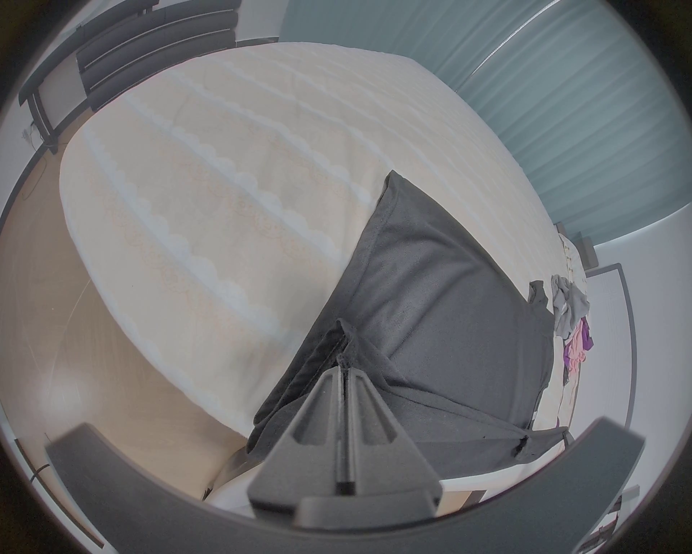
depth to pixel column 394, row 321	6.4 inches
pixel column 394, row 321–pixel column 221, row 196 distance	7.3 inches
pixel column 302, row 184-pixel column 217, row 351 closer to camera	pixel column 217, row 351
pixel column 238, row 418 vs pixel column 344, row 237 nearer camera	pixel column 238, row 418
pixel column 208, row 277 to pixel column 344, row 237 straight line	4.6 inches
